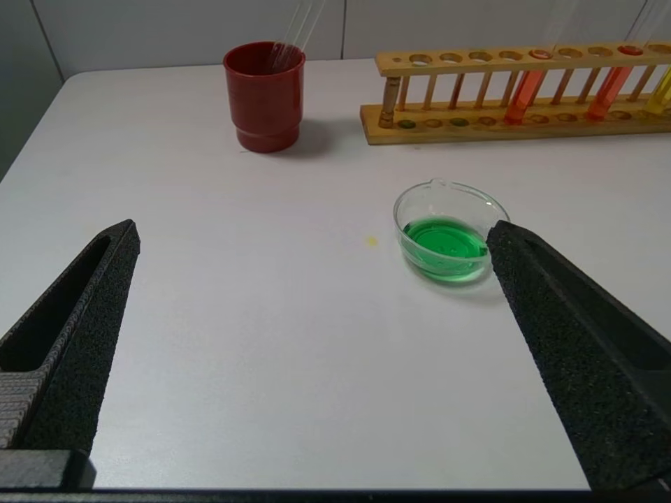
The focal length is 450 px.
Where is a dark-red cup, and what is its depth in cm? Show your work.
Position in the image: (263, 93)
Edges: (261, 42), (277, 150)
Apparent size = √((277 − 261)² + (150 − 42)²) = 109 px
Actual size ≈ 11.5 cm
Depth = focal length × actual size / apparent size = 450 × 11.5 / 109 = 47.5 cm
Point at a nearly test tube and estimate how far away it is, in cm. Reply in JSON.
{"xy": [636, 51], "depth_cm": 43.8}
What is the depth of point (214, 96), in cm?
58.2
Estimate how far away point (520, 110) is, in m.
0.481
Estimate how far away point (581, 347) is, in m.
0.086
